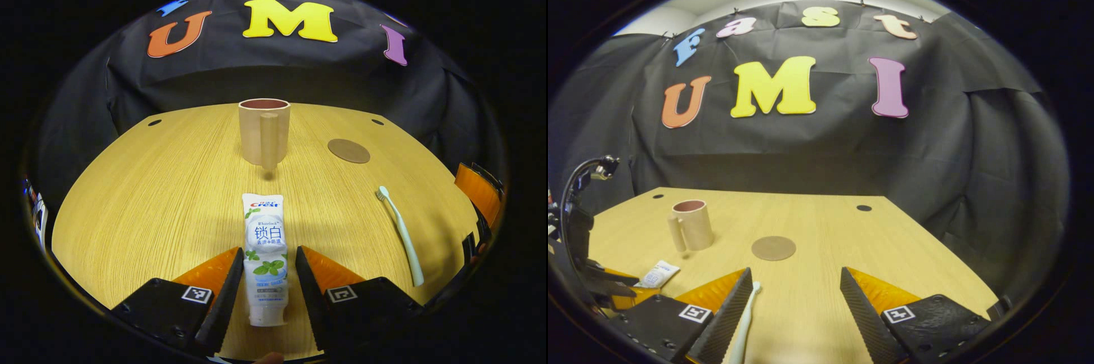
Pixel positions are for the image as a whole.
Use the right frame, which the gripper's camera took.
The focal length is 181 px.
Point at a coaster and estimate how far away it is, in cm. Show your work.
Location: (773, 248)
Edge pixels: (751, 248), (796, 248)
Size in the image = 796 - 751 = 45 px
Real size: about 9.1 cm
Depth = focal length * real size / size in the image = 181 * 9.1 / 45 = 36.6 cm
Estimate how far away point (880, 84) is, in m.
0.51
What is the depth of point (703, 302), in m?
0.08
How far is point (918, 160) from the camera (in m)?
0.60
